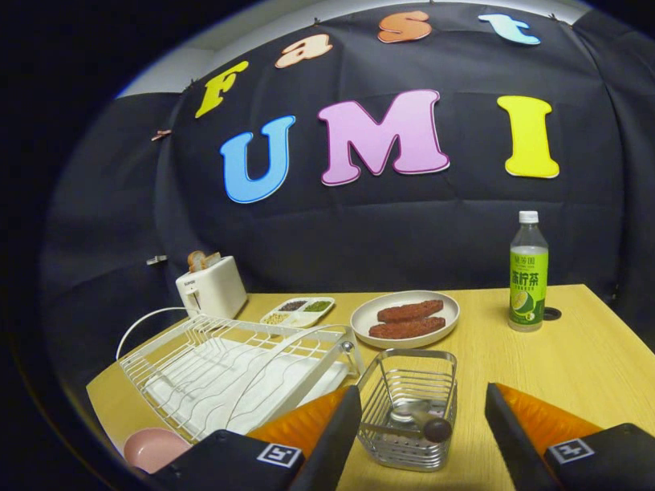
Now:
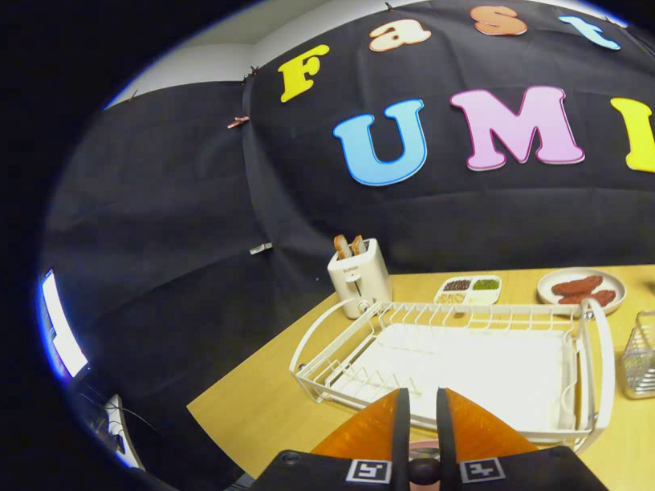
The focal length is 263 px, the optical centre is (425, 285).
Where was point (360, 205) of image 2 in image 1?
[233, 222]
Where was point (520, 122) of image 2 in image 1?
[381, 131]
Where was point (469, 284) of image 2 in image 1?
[302, 305]
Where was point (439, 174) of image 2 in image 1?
[298, 191]
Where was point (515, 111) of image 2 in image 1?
[378, 119]
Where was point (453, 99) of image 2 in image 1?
[321, 113]
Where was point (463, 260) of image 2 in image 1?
[321, 280]
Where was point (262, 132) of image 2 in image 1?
[175, 146]
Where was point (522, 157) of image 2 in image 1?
[377, 169]
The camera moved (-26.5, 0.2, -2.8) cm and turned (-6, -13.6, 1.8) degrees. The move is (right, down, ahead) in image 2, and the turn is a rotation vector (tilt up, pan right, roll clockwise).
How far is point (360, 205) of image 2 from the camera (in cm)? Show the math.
In image 1: (233, 222)
Lens distortion: too large to triangulate
Depth ≈ 81.4 cm
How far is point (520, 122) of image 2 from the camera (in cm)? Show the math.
In image 1: (381, 131)
Lens distortion: too large to triangulate
Depth ≈ 56.1 cm
